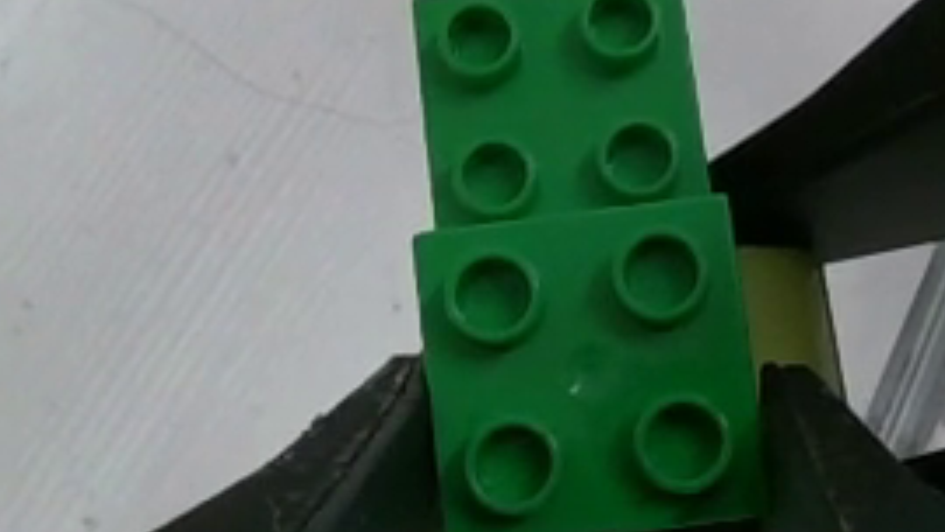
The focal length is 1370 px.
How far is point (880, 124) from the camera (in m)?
0.154
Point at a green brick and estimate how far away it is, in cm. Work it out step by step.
Pixel: (575, 362)
Edge pixels: (418, 276), (734, 240)
Apparent size = √((734 − 418)² + (276 − 240)²) = 318 px
Actual size ≈ 3.1 cm
Depth = focal length × actual size ÷ apparent size = 1370 × 3.1 ÷ 318 = 13.4 cm
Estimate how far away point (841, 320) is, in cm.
50.9
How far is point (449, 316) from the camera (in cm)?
13.3
